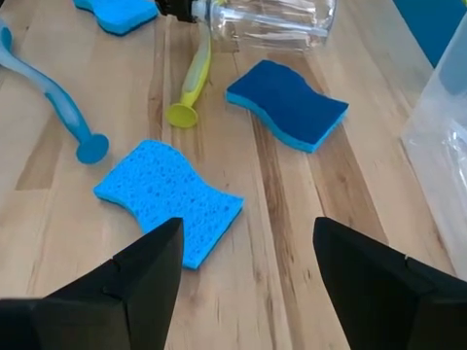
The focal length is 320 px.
Q1. From the jaws, how far left or right is the light blue sponge seen at (169, 198)?
A1. 53 millimeters left

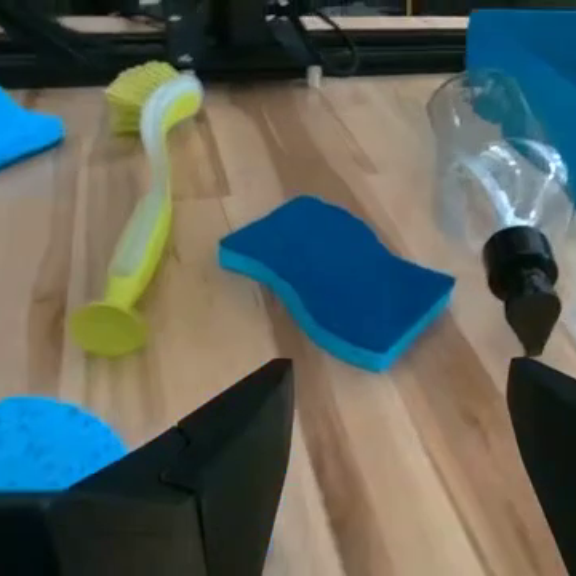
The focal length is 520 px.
Q2. From the jaws, how far left or right is the light blue sponge seen at (15, 440)?
A2. 124 millimeters left

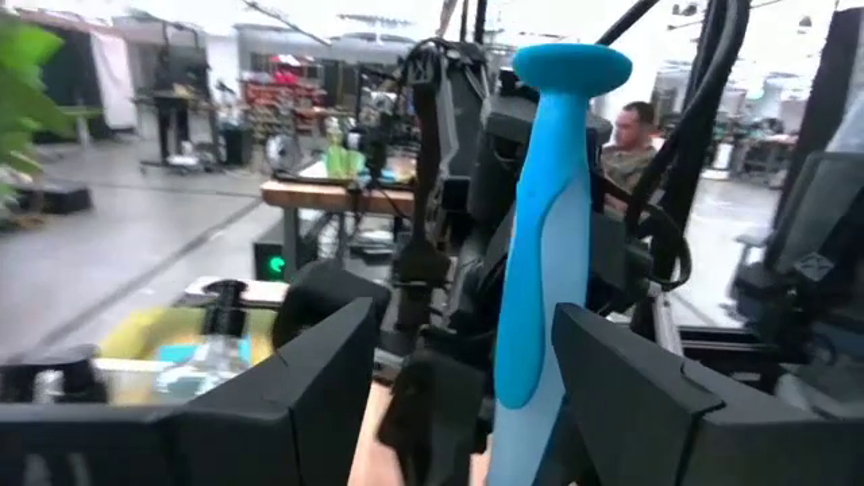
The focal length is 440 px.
Q3. From the jaws, how far left or right is the blue dish brush seen at (547, 230)?
A3. 21 millimeters right

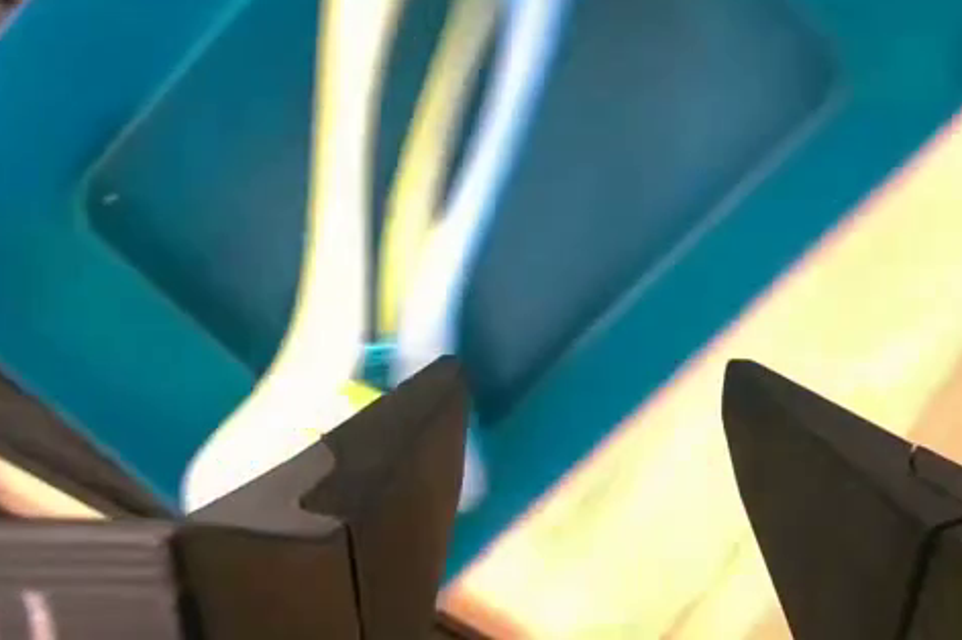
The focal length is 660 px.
Q4. From the jaws, how far left or right is the yellow-green dish brush seen at (331, 212)?
A4. 73 millimeters left

